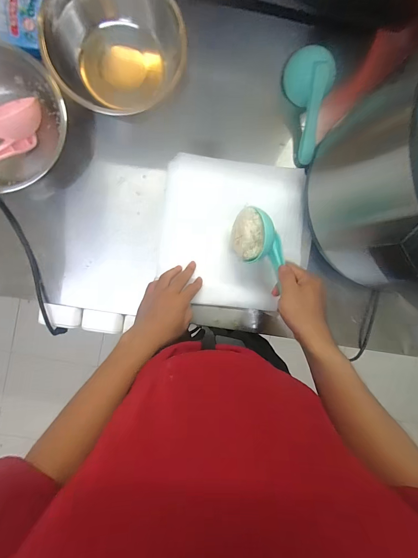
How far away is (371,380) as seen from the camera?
5.335 ft

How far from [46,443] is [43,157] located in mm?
498

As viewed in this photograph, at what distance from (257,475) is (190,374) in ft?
0.38

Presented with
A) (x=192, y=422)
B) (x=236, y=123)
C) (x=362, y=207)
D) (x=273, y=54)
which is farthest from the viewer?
(x=236, y=123)

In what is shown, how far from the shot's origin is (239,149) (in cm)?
72.2

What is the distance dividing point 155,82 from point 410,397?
186.2 centimetres

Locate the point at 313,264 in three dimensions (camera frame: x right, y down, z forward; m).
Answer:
(0.216, -0.029, 0.578)

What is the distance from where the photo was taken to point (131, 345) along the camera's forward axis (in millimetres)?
434

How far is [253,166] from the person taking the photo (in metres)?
0.57

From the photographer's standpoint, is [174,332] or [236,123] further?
[236,123]

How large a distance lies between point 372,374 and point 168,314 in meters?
1.63

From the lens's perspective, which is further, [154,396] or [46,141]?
[46,141]

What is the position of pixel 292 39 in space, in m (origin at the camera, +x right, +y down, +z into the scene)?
(0.167, -0.478, 0.559)

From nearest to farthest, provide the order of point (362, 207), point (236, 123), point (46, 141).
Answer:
point (362, 207) < point (46, 141) < point (236, 123)

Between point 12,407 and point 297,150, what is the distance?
1.60 m

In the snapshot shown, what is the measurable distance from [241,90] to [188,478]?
0.73 metres

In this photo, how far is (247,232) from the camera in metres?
0.47

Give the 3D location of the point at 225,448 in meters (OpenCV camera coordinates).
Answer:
(0.015, 0.158, 0.261)

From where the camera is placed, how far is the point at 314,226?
0.53 m

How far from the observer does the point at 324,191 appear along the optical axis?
48.3cm

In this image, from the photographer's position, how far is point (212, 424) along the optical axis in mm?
272

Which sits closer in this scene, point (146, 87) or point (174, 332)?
point (174, 332)

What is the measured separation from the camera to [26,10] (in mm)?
475
